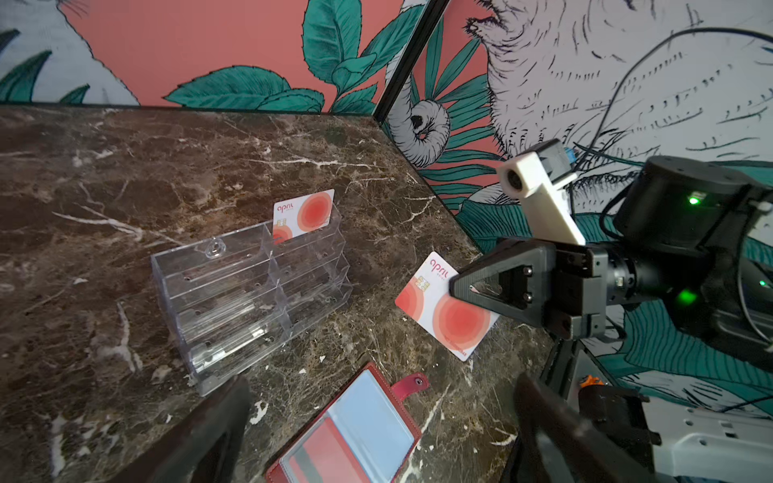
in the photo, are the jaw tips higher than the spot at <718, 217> No.
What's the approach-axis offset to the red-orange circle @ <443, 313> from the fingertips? The red-orange circle @ <443, 313>: 11.9 centimetres.
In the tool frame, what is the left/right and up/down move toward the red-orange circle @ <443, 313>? Move 5.9 centimetres right and 7.6 centimetres down.
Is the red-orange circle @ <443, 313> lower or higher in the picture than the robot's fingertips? The red-orange circle @ <443, 313> is higher in the picture.
